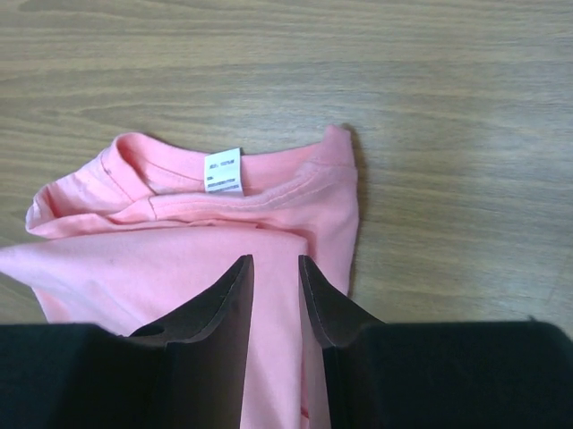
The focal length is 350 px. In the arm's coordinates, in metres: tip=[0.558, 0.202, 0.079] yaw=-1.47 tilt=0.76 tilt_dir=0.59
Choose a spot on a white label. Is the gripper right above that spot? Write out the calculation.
White label: at (224, 164)
Going straight down, the gripper lands at: (315, 233)
Gap right in the image ≈ -0.058 m
Gap up in the image ≈ 0.036 m
Image right, in the arm's axes = (cos(yaw), sin(yaw)) = (cos(-1.47), sin(-1.47)) = (0.101, -0.995)
Image up, in the arm's axes = (-sin(yaw), cos(yaw)) = (0.995, 0.101)
Move = gap right · image right + gap up · image up = -0.058 · (0.101, -0.995) + 0.036 · (0.995, 0.101) = (0.030, 0.061) m
Target = tip + move = (0.558, 0.202) + (0.030, 0.061) = (0.588, 0.263) m
Distance to move = √(0.030² + 0.061²) = 0.068 m
Lined up (within 0.02 m)? 0.068 ≥ 0.02, so no
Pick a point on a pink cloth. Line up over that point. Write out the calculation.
Pink cloth: at (136, 246)
Going straight down, the gripper lands at: (315, 233)
Gap right in the image ≈ -0.120 m
Gap up in the image ≈ -0.017 m
Image right, in the arm's axes = (cos(yaw), sin(yaw)) = (cos(-1.47), sin(-1.47)) = (0.101, -0.995)
Image up, in the arm's axes = (-sin(yaw), cos(yaw)) = (0.995, 0.101)
Move = gap right · image right + gap up · image up = -0.120 · (0.101, -0.995) + (-0.017) · (0.995, 0.101) = (-0.029, 0.118) m
Target = tip + move = (0.558, 0.202) + (-0.029, 0.118) = (0.529, 0.320) m
Distance to move = √((-0.029)² + 0.118²) = 0.122 m
Lined up already (within 0.02 m)? 0.122 ≥ 0.02, so no
